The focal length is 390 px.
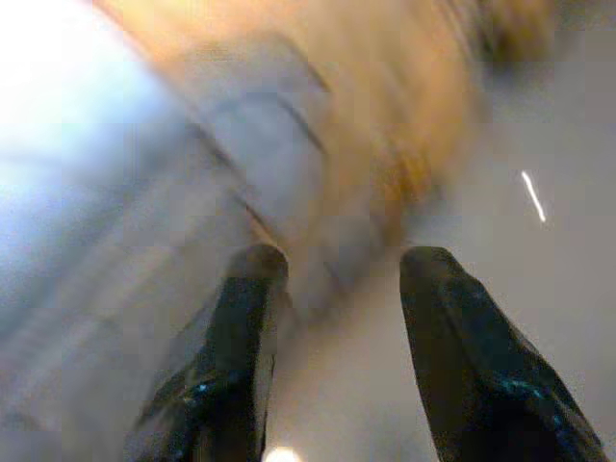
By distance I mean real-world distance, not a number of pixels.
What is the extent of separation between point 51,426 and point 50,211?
161 millimetres

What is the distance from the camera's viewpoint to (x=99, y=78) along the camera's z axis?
0.257 meters

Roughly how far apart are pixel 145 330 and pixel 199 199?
11.7 cm

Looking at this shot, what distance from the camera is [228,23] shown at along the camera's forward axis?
29.3cm

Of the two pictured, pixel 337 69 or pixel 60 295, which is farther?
pixel 337 69

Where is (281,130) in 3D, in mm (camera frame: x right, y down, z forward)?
(-27, -94, 363)

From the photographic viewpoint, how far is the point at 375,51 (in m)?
0.417

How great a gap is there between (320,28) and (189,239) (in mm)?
218

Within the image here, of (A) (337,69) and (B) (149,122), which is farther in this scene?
(A) (337,69)

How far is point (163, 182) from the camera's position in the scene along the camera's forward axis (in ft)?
0.946

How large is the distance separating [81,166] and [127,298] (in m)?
0.106

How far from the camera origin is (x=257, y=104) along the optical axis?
331 millimetres

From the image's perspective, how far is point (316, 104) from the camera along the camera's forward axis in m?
0.381

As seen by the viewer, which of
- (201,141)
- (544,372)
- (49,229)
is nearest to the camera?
(544,372)

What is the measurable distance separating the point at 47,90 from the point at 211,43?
0.370 feet

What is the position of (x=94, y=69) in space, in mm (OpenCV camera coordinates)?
(-141, -107, 257)

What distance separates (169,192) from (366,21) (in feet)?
0.851

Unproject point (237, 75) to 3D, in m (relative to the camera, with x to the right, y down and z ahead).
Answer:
(-0.057, -0.123, 0.308)

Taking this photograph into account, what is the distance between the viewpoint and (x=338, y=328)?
0.820 m

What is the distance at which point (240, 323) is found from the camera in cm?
6.5

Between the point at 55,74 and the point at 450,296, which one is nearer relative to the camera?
the point at 450,296

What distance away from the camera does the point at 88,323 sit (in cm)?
27.5

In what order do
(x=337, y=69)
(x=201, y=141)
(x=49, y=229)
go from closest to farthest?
(x=49, y=229), (x=201, y=141), (x=337, y=69)
